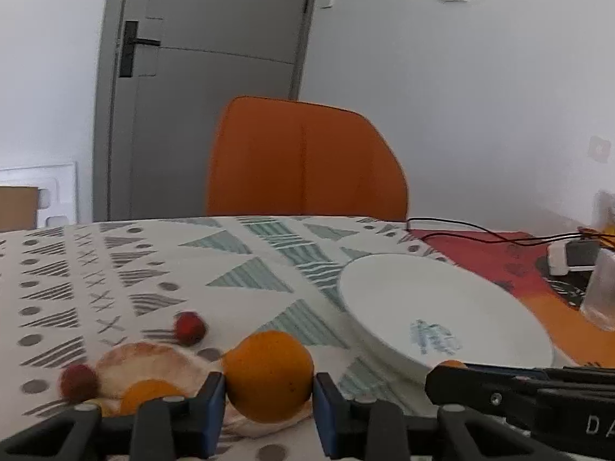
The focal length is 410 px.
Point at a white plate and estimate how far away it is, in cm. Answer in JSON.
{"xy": [418, 312], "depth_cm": 36.8}
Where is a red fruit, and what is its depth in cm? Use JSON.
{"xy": [78, 383], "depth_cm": 21.0}
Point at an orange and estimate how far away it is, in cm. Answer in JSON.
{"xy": [268, 370], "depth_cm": 14.5}
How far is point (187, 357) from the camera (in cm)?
25.2
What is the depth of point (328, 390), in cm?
12.5
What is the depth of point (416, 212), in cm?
117.5
